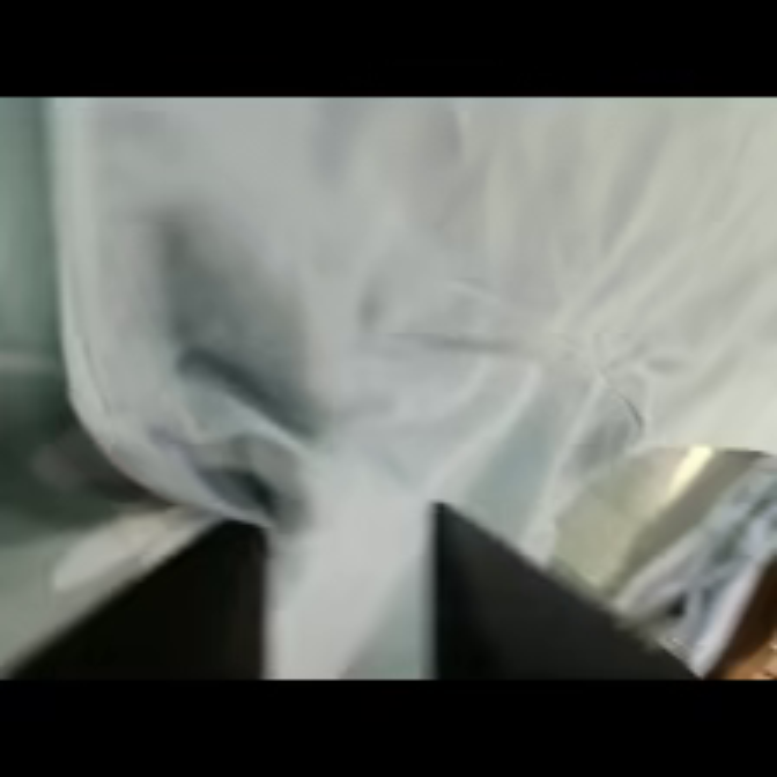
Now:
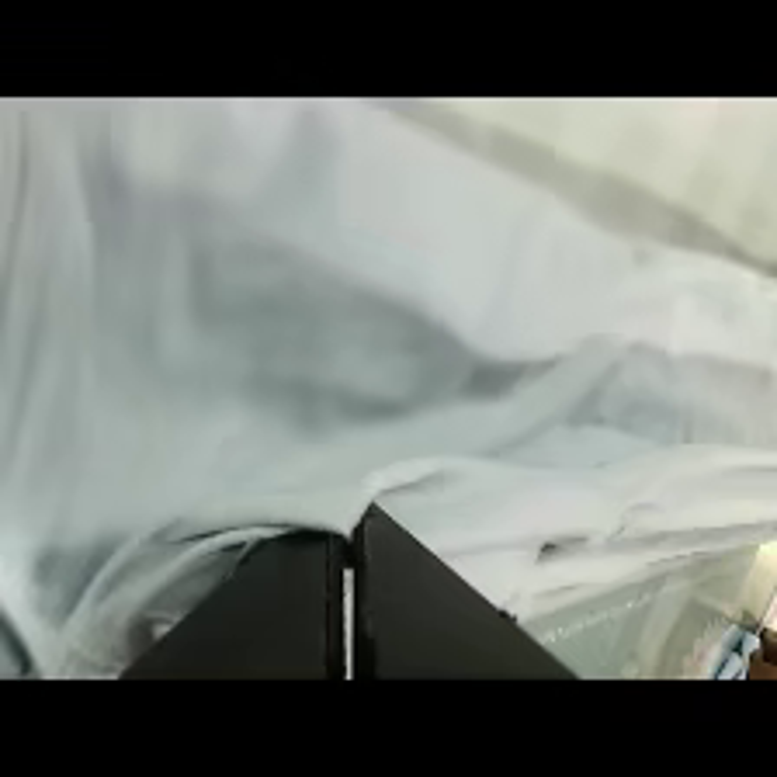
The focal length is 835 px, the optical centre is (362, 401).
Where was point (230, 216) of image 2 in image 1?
out of view
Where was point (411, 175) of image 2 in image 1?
out of view
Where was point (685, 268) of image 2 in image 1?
out of view
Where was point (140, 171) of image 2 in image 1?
out of view
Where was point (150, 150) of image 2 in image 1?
out of view
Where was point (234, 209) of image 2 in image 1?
out of view
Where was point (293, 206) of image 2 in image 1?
out of view
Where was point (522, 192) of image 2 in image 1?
out of view
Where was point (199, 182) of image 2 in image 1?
out of view
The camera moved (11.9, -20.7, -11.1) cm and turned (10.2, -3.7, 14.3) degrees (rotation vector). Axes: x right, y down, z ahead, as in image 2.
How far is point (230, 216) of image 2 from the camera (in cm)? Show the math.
In image 1: out of view, so can't triangulate
Estimated depth ≈ 21.5 cm
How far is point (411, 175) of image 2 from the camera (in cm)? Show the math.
In image 1: out of view, so can't triangulate
Estimated depth ≈ 25.4 cm
